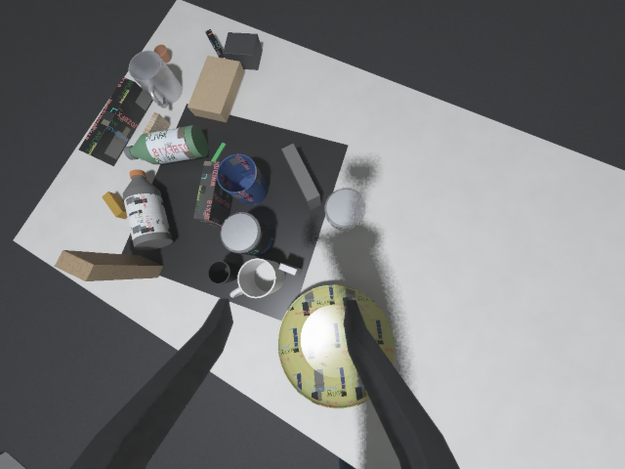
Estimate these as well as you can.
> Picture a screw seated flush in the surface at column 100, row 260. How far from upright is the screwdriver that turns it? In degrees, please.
90
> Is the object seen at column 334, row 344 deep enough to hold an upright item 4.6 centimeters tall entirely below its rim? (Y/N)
N
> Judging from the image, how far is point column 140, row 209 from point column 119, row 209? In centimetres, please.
10.1
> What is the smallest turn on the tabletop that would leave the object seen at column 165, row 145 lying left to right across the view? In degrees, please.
7
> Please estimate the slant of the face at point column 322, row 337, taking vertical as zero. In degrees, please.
90
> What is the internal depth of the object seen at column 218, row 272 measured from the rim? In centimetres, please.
5.8
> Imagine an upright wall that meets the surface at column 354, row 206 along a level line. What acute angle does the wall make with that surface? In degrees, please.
90
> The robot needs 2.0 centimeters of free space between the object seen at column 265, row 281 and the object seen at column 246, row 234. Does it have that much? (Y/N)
N
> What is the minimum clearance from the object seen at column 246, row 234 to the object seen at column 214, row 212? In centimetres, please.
4.3
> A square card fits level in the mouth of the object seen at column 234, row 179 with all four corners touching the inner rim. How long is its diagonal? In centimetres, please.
7.5
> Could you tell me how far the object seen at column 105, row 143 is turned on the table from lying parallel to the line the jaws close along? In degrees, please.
66
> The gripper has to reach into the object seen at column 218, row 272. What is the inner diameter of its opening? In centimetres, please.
4.1
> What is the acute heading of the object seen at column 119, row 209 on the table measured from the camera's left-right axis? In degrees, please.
49
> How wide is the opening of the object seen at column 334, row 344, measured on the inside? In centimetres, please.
22.2
